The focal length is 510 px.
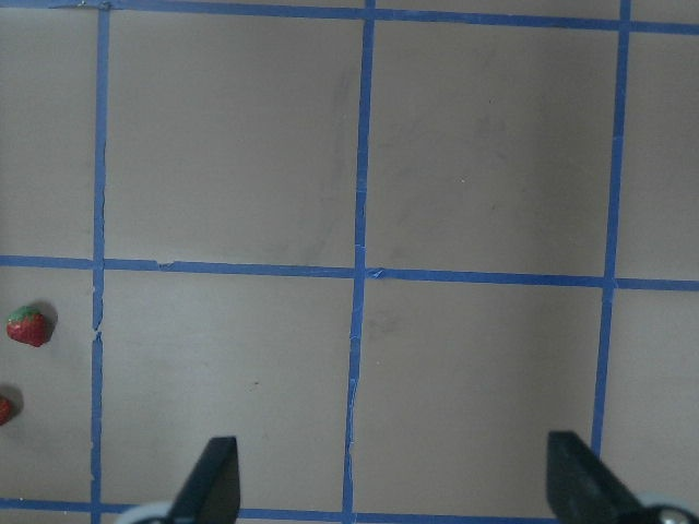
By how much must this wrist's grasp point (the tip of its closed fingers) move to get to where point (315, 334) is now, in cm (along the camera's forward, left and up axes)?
(32.1, 4.6, -0.9)

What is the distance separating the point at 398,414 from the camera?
48.6 centimetres

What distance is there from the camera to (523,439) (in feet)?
1.602

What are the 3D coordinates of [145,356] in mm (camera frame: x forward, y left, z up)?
(481, 194, -88)

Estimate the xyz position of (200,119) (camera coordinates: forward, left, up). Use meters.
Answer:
(0.468, 0.139, 0.133)

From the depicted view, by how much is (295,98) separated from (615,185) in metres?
0.309

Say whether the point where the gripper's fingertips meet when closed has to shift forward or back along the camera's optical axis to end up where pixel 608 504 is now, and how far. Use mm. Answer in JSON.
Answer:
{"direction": "back", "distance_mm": 50}

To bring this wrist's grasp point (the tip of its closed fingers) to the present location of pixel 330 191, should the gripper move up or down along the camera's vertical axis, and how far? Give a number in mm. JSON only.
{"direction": "up", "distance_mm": 125}

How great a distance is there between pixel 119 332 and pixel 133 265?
2.55 inches

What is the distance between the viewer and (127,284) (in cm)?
47.6

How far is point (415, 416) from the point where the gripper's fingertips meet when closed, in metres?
0.341

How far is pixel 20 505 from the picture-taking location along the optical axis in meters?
0.487

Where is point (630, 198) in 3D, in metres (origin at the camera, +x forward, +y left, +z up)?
(0.475, -0.262, 0.062)

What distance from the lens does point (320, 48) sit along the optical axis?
46.5 centimetres

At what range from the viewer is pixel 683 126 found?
470mm

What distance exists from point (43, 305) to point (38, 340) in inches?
1.32

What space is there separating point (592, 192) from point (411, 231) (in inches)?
6.84

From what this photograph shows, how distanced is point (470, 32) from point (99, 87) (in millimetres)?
344

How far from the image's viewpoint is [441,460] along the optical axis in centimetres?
48.9

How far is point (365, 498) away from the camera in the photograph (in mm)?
490

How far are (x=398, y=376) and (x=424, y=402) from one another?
3.6cm

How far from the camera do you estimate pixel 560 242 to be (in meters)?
0.477
